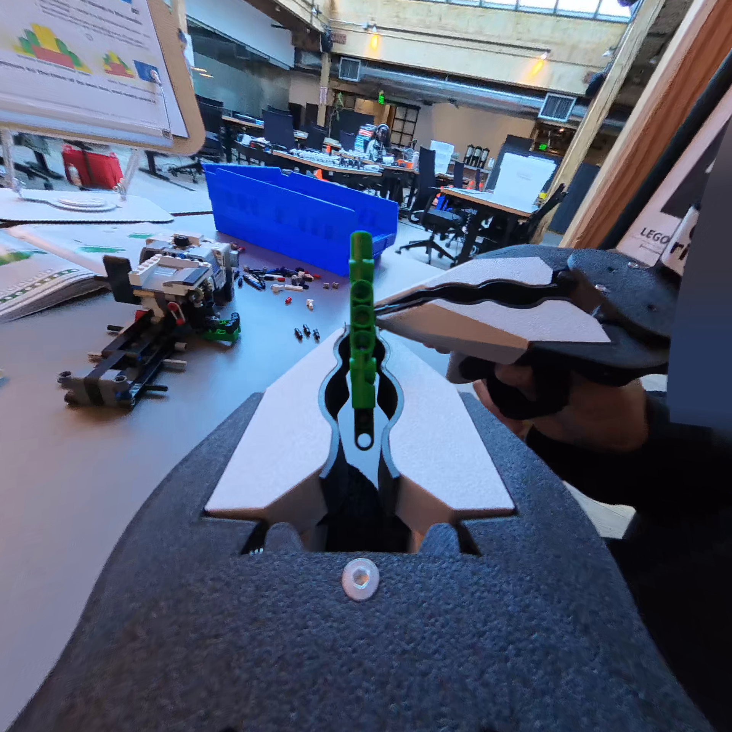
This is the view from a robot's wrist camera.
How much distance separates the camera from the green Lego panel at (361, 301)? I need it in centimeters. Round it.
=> 10 cm
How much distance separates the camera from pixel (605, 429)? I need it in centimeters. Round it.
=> 18 cm
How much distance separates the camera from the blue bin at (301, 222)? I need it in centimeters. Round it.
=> 48 cm
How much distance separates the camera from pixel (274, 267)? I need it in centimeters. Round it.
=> 48 cm
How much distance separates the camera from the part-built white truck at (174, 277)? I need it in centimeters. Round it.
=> 26 cm
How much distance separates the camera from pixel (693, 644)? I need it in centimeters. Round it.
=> 14 cm
